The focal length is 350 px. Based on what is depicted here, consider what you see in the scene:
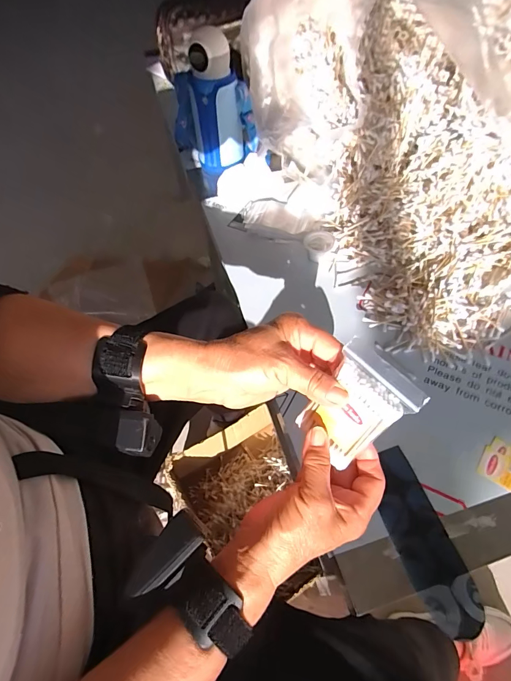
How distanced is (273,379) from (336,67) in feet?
2.261

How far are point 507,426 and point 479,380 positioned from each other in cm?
6.9

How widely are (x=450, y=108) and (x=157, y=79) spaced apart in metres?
0.778

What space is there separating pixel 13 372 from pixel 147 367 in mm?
97

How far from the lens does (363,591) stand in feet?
1.043

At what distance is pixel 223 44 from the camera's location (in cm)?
65.3

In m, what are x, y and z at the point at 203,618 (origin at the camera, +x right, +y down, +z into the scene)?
(-0.033, 0.174, 0.198)

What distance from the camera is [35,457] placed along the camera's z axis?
0.274 meters

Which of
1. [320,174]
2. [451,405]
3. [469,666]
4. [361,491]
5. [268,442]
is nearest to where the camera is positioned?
[361,491]

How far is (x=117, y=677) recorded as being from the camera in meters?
0.184

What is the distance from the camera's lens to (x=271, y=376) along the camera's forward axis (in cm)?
25.5

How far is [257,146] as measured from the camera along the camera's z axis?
0.756 m

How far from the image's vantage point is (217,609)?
201 mm

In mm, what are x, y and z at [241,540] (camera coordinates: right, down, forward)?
(-10, 146, 237)

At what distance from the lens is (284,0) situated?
67.5 centimetres

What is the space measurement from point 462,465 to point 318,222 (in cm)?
46.8

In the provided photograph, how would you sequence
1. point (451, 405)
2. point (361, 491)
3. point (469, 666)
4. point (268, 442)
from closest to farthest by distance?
point (361, 491)
point (451, 405)
point (469, 666)
point (268, 442)

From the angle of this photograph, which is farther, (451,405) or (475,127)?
(475,127)

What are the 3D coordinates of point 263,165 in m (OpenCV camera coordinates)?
(0.017, -0.330, 0.746)

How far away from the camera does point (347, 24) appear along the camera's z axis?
650mm

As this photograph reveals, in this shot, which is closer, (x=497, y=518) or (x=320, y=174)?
(x=497, y=518)

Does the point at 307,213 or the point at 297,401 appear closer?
the point at 297,401

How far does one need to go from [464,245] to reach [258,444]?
60.0 cm
